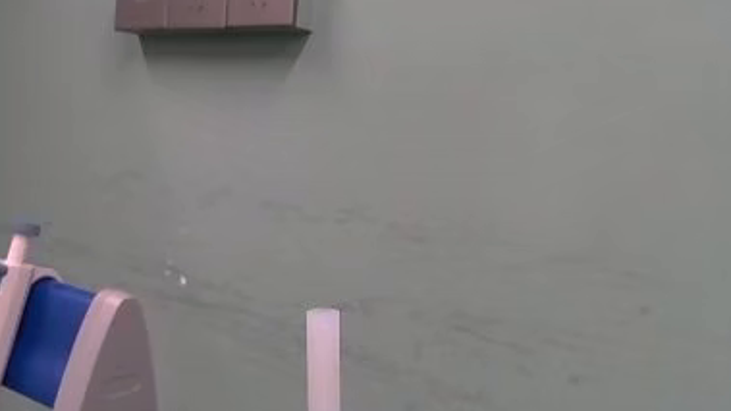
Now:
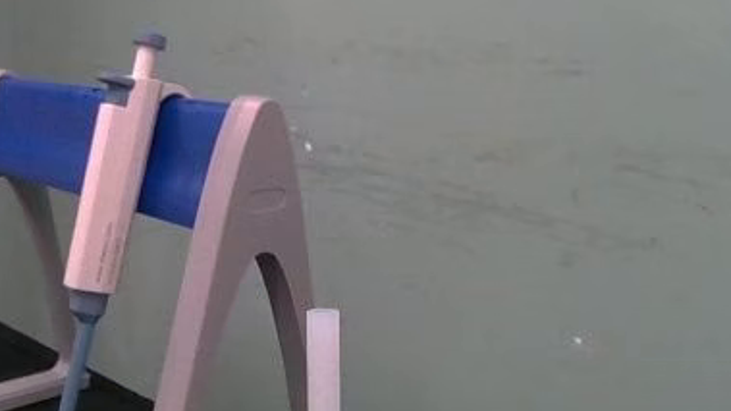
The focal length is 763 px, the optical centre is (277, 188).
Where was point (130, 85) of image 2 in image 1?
[3, 272]
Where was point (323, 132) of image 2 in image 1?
[197, 268]
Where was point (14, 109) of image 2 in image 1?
out of view
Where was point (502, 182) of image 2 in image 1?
[355, 331]
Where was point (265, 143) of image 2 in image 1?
[123, 336]
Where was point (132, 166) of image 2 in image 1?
[0, 346]
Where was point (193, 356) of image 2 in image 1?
out of view
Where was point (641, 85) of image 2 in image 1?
[473, 257]
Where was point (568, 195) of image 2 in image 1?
[411, 349]
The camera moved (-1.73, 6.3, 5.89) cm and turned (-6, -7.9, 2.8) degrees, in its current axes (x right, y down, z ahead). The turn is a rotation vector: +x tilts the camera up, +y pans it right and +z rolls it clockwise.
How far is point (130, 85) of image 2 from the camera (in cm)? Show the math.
Match in image 1: (3, 272)
Lens distortion: small
Corrected for the turn = (3, 272) rotated by (6, 7.9, -2.8) degrees = (121, 200)
Parallax in y = 200 − 85 = 115 px
Pixels from centre = 200 − 188 = 12 px
Depth = (focal length × move down − pixels from centre × move ahead) ÷ parallax = (763 × 6.3 − 12 × 5.89) ÷ 115 = (4806.9 − 70.68) ÷ 115 = 4736.22 ÷ 115 = 41.2 cm
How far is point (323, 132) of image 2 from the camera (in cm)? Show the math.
Match in image 1: (197, 268)
Lens distortion: small
Corrected for the turn = (197, 268) rotated by (6, 7.9, -2.8) degrees = (305, 189)
Parallax in y = 189 − 132 = 57 px
Pixels from centre = 189 − 188 = 1 px
Depth = (focal length × move down − pixels from centre × move ahead) ÷ parallax = (763 × 6.3 − 1 × 5.89) ÷ 57 = (4806.9 − 5.89) ÷ 57 = 4801.01 ÷ 57 = 84.2 cm
